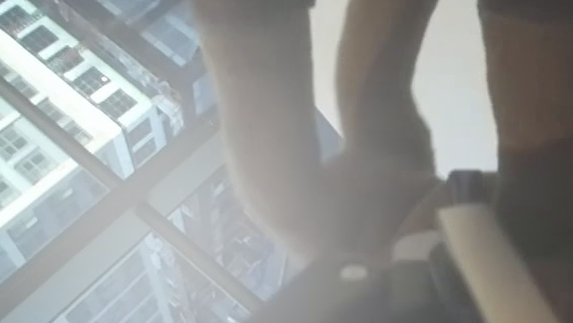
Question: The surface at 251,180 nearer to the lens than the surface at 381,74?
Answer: Yes.

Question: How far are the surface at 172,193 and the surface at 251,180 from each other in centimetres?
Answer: 147

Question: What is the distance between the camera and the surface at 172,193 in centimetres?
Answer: 161

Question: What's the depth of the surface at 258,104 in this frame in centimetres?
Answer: 15

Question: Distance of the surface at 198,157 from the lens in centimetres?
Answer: 163

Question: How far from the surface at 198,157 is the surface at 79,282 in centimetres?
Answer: 33

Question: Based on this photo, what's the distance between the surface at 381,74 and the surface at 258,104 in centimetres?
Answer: 5

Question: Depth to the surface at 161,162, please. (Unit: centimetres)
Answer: 160

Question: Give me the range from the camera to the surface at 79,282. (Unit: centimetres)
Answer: 154

